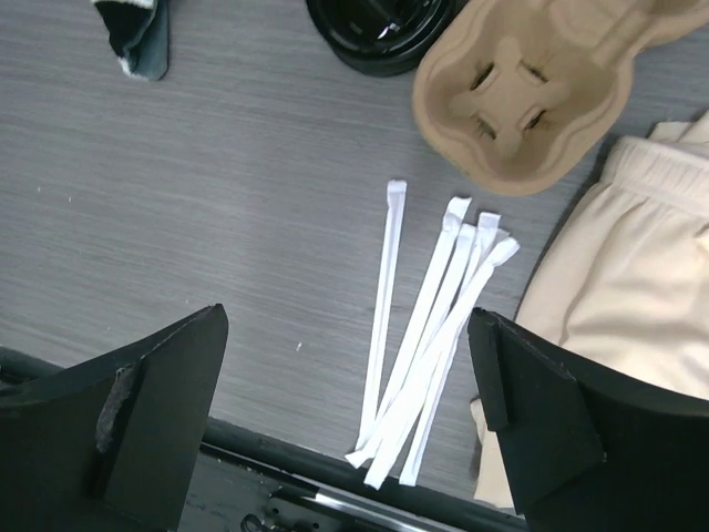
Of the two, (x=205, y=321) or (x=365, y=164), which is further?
(x=365, y=164)

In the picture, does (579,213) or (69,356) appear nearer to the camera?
(579,213)

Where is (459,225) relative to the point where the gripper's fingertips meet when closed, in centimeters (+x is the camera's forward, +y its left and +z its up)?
(17.3, -7.9, 4.8)

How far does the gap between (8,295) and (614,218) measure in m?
0.544

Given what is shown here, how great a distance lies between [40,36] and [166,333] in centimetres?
40.0

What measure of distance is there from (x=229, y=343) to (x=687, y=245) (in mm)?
353

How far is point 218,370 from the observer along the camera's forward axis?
0.144 metres

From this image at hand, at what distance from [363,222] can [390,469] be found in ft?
0.706

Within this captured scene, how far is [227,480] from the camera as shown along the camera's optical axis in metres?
0.419

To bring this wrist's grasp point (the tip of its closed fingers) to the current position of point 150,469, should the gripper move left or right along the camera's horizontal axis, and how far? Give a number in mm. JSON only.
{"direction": "left", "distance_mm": 43}

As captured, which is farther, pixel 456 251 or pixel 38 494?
pixel 456 251

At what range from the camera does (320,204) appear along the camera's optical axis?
13.60 inches

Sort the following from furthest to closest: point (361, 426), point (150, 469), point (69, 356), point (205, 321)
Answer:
point (69, 356) → point (361, 426) → point (205, 321) → point (150, 469)

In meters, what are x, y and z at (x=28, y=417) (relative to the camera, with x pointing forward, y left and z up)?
(0.060, 0.046, -0.021)

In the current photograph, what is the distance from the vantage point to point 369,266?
13.65 inches

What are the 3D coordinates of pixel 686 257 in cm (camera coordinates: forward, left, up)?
(27.5, -21.1, 0.5)

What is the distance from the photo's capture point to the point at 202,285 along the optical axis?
38.3 centimetres

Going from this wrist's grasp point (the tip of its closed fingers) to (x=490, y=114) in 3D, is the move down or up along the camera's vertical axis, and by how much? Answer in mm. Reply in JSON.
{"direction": "up", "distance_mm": 117}

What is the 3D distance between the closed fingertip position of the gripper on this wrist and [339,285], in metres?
0.206

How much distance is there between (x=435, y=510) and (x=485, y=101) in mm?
341

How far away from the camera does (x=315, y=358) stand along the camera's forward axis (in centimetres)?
37.3

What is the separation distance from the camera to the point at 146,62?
33.8 centimetres

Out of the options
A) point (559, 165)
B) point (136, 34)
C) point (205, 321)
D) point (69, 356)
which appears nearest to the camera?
point (205, 321)

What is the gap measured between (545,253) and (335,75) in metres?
0.203

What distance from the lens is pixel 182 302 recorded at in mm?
391

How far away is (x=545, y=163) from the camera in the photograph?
0.249 meters

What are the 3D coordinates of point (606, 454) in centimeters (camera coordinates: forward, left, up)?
(7.1, -4.1, -3.1)
